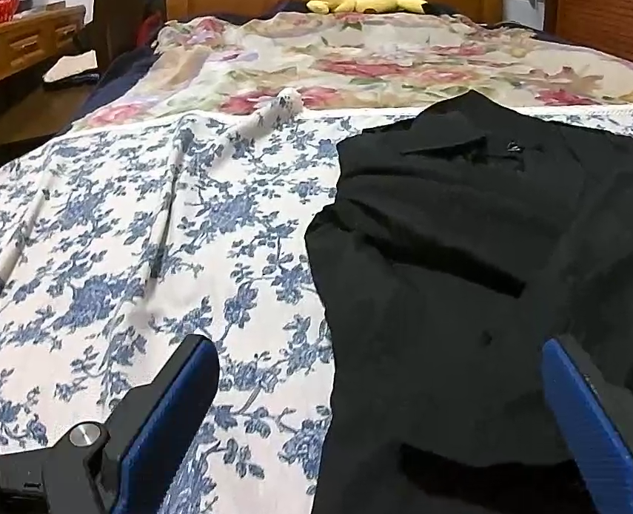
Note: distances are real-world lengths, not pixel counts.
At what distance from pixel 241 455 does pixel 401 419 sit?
7.0cm

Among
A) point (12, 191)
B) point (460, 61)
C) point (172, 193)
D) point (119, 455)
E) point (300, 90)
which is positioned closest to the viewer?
point (119, 455)

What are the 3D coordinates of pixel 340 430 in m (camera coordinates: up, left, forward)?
(-0.075, -0.009, 0.188)

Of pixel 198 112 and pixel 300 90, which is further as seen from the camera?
pixel 300 90

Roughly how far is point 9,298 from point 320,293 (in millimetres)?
241

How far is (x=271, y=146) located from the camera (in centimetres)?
52.5

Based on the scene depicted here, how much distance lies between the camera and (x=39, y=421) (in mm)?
198

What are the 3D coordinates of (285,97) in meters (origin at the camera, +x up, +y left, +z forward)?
(0.207, 0.044, 0.576)

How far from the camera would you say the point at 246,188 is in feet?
1.41

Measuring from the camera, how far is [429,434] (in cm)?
17.5

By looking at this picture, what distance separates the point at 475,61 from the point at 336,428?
103.2 cm

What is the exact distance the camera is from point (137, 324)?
257mm

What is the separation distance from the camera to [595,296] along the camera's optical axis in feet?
0.76

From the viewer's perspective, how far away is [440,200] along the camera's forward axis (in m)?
0.34

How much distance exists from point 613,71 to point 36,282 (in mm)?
1041

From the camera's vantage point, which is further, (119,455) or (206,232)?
(206,232)

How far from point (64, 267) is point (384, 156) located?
1.012ft

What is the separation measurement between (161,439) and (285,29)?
4.567ft

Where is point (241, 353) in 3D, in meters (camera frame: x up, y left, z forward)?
(-0.054, 0.042, 0.249)

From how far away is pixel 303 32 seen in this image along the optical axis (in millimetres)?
1267

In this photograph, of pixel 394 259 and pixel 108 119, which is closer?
pixel 394 259

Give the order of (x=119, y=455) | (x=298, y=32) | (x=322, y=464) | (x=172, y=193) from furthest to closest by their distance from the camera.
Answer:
1. (x=298, y=32)
2. (x=172, y=193)
3. (x=322, y=464)
4. (x=119, y=455)

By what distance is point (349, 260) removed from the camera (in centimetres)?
30.0
